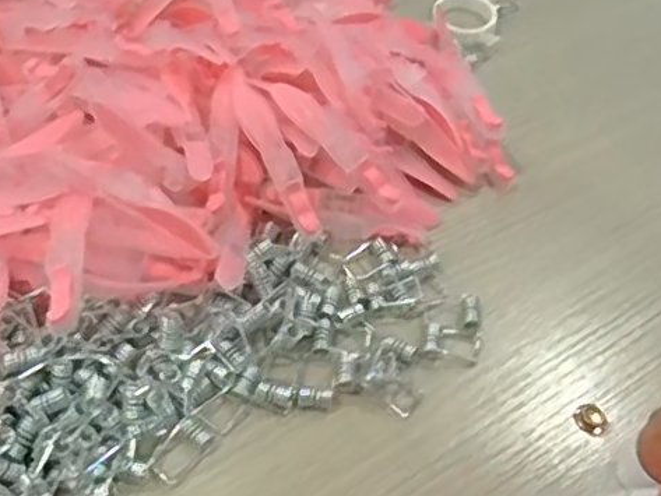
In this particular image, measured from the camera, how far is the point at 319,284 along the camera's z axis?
322 mm

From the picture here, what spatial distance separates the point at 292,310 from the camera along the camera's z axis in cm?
30.7

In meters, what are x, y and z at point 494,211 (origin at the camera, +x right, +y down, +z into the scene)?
(0.075, -0.017, 0.355)

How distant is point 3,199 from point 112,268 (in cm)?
5.2

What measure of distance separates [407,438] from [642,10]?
1.061ft

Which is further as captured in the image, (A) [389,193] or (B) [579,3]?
(B) [579,3]

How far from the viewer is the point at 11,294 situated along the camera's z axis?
0.30 meters

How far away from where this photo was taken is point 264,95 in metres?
0.35

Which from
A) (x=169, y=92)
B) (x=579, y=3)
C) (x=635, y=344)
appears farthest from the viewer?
(x=579, y=3)

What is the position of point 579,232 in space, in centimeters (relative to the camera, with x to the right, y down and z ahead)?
(11.2, -0.7, 34.7)

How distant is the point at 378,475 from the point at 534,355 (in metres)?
0.08

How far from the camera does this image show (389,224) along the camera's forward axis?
337 mm

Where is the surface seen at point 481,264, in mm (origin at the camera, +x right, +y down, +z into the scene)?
(66, 7, 336)

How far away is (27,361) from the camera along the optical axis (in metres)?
0.28

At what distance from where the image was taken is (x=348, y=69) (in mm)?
362

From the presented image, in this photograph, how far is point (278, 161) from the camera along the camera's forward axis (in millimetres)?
337

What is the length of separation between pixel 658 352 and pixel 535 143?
123 millimetres

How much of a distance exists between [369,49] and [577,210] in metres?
0.13

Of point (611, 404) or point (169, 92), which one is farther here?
point (169, 92)

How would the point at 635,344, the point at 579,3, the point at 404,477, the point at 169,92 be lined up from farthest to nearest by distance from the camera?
the point at 579,3 → the point at 169,92 → the point at 635,344 → the point at 404,477

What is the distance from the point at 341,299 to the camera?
0.32m

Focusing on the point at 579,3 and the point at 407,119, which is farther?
the point at 579,3

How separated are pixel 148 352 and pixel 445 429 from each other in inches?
4.50
